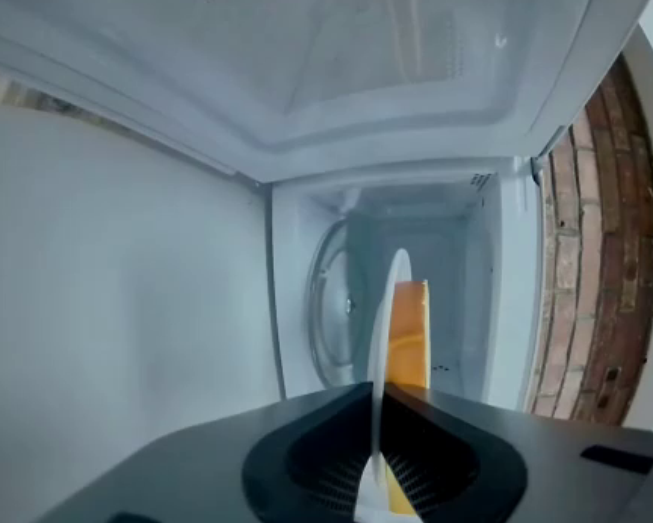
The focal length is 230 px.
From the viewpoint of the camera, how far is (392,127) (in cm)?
11.9

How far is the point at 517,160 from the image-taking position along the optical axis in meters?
0.128

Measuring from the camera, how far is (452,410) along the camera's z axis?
2.53 inches

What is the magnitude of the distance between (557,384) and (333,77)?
2.265ft

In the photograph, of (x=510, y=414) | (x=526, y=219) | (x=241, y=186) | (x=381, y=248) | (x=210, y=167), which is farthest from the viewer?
(x=381, y=248)

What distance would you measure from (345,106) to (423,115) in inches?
1.66

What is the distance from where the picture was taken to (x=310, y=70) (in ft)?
0.271

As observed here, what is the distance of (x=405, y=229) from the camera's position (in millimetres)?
412

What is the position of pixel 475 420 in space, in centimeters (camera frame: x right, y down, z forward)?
(4.6, 5.3, 5.4)

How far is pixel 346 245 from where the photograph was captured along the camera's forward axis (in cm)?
32.7

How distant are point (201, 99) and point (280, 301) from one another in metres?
0.181

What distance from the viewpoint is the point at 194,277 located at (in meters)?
0.164

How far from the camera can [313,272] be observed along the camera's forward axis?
242 mm

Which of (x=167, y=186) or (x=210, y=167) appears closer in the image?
(x=167, y=186)

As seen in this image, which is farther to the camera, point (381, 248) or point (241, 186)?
point (381, 248)

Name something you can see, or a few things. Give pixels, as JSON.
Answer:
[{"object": "glass turntable", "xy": [333, 306]}, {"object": "plate", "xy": [384, 334]}]

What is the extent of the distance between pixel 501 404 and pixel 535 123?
21.4cm

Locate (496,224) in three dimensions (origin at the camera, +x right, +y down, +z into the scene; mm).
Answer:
(132, -31, 147)
